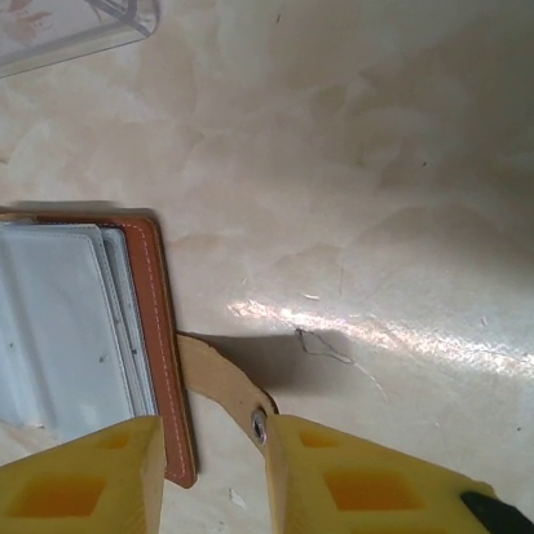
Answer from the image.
How far past the fingertips, in the pointing direction, is the tan strap at 210,376, in m?
0.065 m.
distance left right from fingers to the tan strap at 210,376, in m?
Left 0.001 m.
